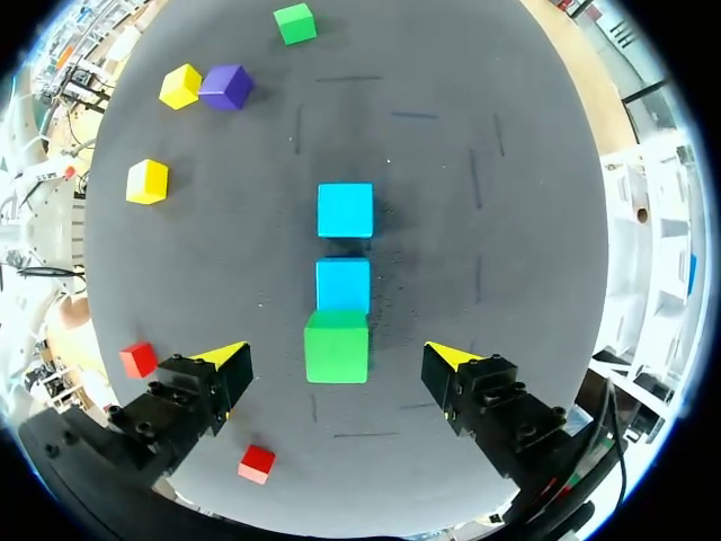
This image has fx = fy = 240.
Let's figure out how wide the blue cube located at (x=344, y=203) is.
Around 0.030m
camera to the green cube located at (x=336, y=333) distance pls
Around 0.102m
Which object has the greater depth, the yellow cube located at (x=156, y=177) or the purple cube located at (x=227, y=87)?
The yellow cube
